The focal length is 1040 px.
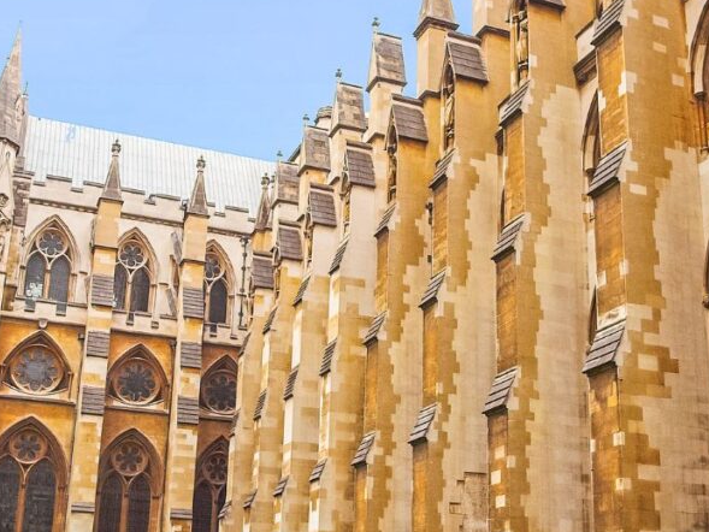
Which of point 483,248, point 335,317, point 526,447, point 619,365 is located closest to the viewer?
point 619,365

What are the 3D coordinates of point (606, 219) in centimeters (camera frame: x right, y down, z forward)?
(395, -73, 1617)

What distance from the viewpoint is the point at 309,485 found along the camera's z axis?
28289 mm

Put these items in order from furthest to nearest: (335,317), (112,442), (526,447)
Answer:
(112,442), (335,317), (526,447)

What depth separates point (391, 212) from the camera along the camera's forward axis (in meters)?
26.0

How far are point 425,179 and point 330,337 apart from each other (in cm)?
535

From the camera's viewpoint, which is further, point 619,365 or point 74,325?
point 74,325

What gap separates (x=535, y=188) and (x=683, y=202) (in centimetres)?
343

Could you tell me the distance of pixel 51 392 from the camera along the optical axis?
37636 millimetres

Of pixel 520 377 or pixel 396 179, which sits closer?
pixel 520 377

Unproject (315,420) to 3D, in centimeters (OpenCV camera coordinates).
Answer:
(-112, 450, 3001)

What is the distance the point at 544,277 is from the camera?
18.8m

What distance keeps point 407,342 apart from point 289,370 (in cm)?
978

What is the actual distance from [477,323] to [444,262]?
4.82ft

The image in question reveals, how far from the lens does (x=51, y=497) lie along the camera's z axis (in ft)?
120

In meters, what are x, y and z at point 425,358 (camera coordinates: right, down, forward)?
(1.50, 1.95, 21.80)

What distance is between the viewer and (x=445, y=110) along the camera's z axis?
82.1ft

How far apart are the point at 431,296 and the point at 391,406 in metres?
3.93

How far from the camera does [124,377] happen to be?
39.2 meters

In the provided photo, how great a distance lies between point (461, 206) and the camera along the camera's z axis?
885 inches

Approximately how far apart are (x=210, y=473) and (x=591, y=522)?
79.2 ft

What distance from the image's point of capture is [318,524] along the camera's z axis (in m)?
26.1

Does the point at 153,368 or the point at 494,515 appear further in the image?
the point at 153,368
